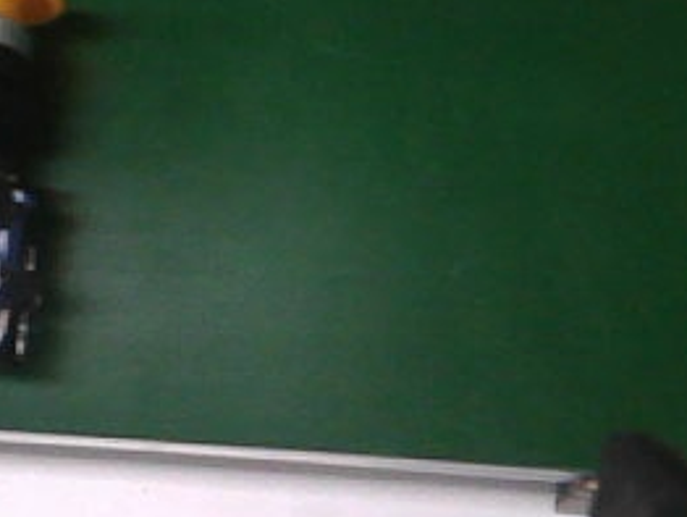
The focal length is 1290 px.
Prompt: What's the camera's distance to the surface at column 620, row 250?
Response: approx. 0.252 meters

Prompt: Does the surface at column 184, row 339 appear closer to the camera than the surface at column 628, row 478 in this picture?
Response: no

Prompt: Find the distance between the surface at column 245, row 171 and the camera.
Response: approx. 0.260 meters

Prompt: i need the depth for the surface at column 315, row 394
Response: approx. 0.249 meters

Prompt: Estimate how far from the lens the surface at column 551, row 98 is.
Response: approx. 0.260 meters

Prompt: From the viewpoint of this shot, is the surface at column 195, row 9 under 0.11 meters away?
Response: no

